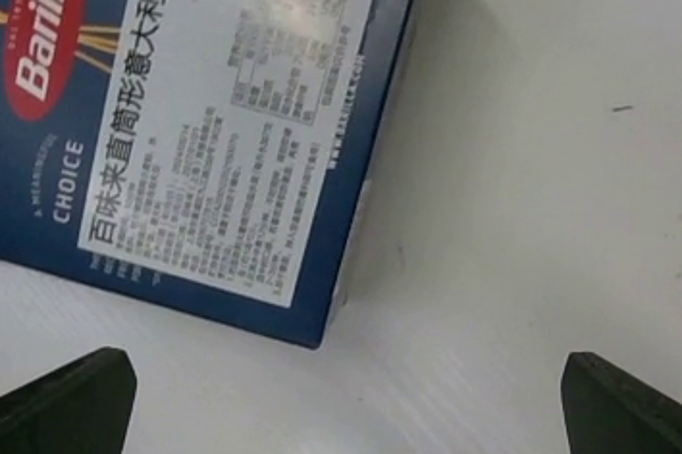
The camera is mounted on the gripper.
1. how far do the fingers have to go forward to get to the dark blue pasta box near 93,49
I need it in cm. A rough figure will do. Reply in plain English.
Around 10 centimeters forward.
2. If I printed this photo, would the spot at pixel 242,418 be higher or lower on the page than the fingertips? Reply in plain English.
In the photo, the spot at pixel 242,418 appears lower than the fingertips.
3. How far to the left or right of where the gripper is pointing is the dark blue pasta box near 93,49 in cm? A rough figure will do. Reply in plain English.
Maybe 7 centimeters to the left.
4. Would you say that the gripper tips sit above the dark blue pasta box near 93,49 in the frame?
No.
